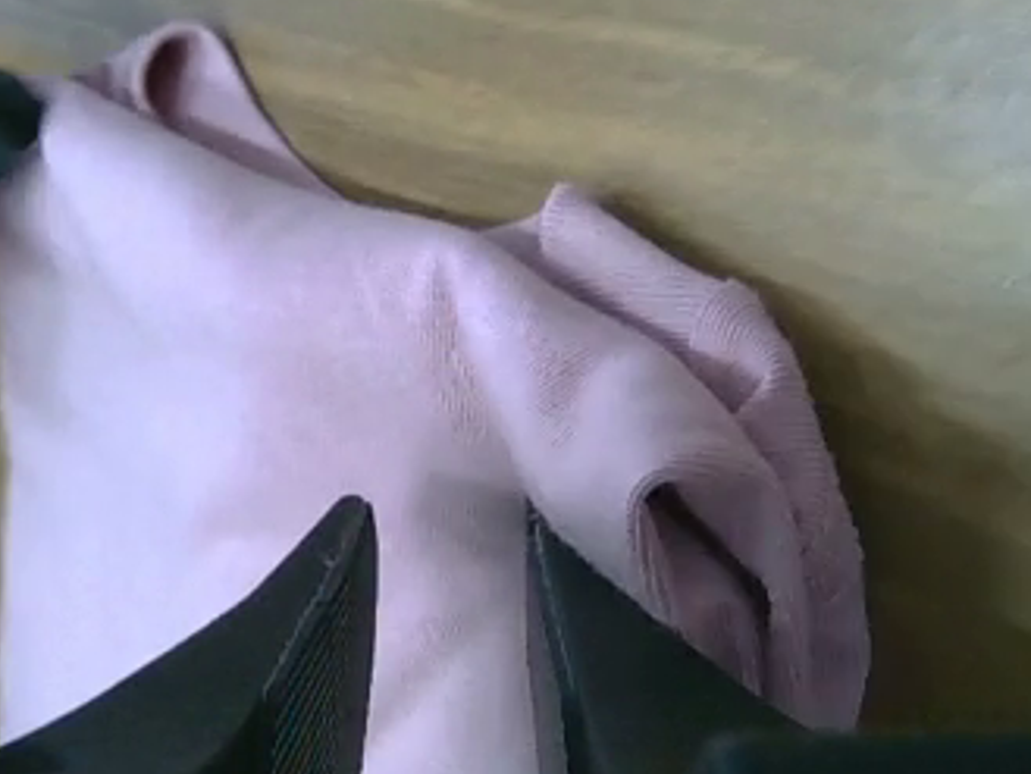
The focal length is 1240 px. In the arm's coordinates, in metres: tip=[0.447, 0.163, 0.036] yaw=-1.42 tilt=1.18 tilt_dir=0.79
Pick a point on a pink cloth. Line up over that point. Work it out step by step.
Pink cloth: at (242, 349)
Spot straight below the gripper: (511, 512)
Offset right in the image: about -0.067 m
Offset up in the image: about 0.020 m
Image right, in the arm's axes = (cos(yaw), sin(yaw)) = (cos(-1.42), sin(-1.42)) = (0.150, -0.989)
Image up, in the arm's axes = (-sin(yaw), cos(yaw)) = (0.989, 0.150)
Move = offset right * image right + offset up * image up = -0.067 * (0.150, -0.989) + 0.020 * (0.989, 0.150) = (0.010, 0.069) m
Target = tip + move = (0.447, 0.163) + (0.010, 0.069) = (0.457, 0.232) m
Distance to move = sqrt(0.010^2 + 0.069^2) = 0.070 m
Already lined up (within 0.02 m)? 0.070 >= 0.02, so no
